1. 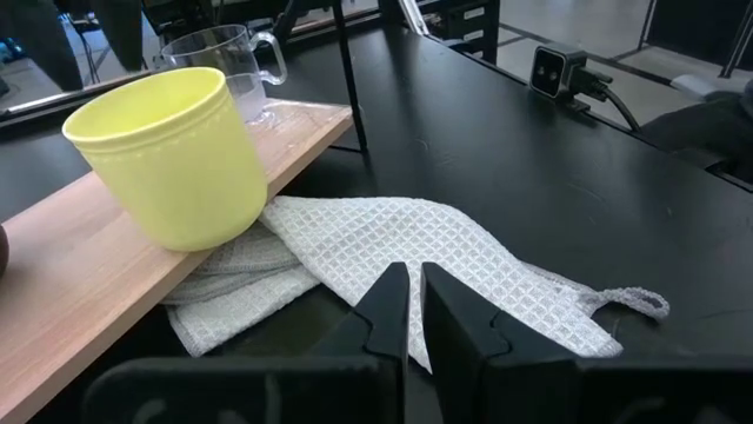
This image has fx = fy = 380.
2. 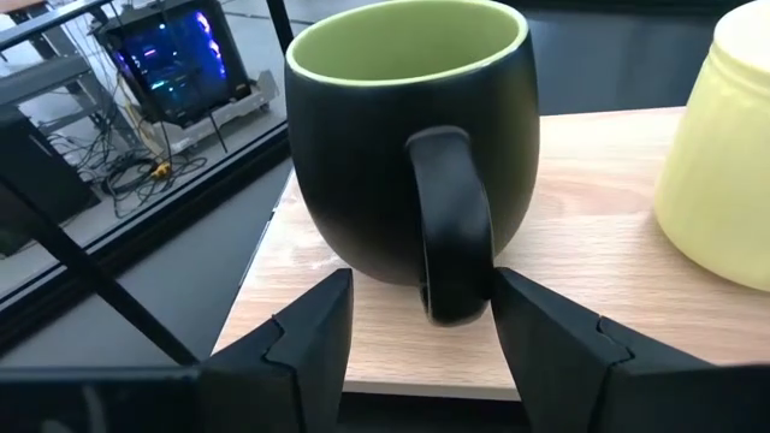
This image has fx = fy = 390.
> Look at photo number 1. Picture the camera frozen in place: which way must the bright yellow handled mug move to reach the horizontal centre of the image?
right
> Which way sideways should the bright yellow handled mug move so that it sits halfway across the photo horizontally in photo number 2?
left
